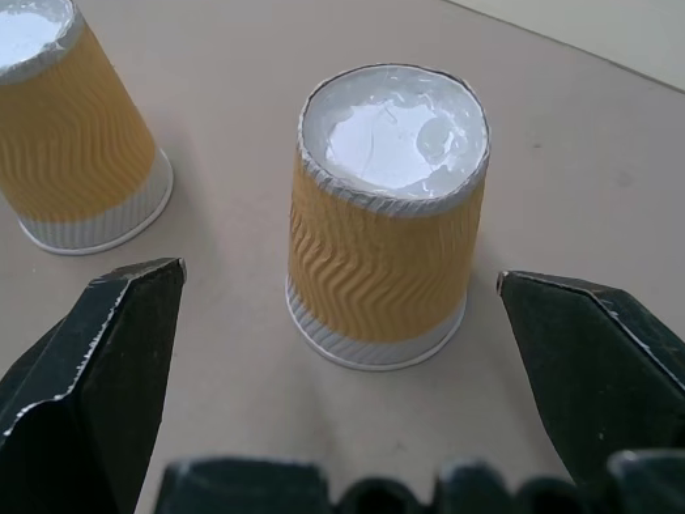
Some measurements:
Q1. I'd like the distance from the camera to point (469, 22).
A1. Approximately 30.4 centimeters.

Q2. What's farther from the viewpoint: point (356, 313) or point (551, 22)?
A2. Point (551, 22).

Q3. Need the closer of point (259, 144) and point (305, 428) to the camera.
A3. Point (305, 428).

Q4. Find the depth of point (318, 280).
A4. Approximately 16.0 centimeters.

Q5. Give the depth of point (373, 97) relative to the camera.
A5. Approximately 14.6 centimeters.

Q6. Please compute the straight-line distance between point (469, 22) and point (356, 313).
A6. Approximately 22.2 centimeters.

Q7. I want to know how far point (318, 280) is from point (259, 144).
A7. Approximately 11.4 centimeters.

